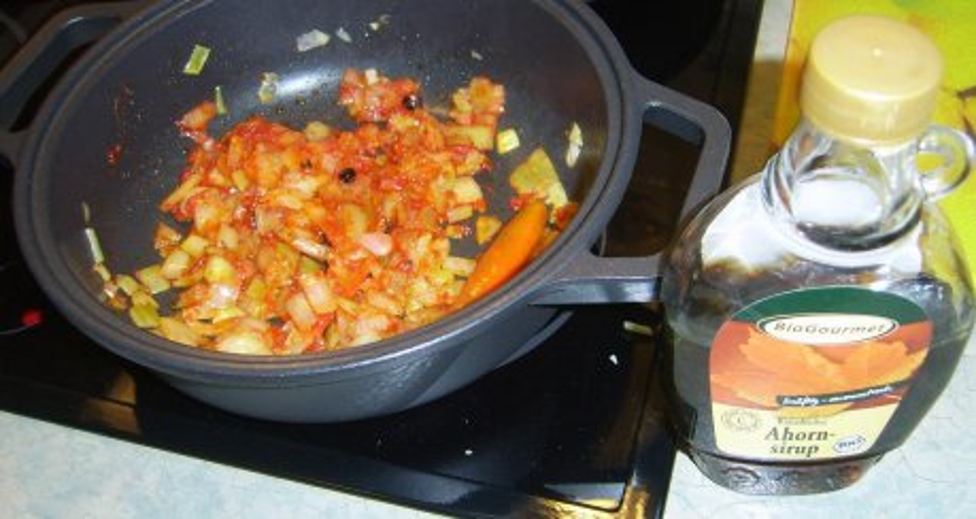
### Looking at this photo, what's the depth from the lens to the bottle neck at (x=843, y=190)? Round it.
Its depth is about 45 centimeters.

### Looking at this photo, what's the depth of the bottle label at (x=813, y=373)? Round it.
Its depth is about 49 centimeters.

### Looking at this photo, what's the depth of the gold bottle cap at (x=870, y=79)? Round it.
Its depth is about 41 centimeters.

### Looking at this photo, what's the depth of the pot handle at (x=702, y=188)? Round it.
Its depth is about 51 centimeters.

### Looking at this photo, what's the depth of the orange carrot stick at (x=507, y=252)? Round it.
Its depth is about 61 centimeters.

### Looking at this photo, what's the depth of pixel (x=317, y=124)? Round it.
Its depth is about 70 centimeters.

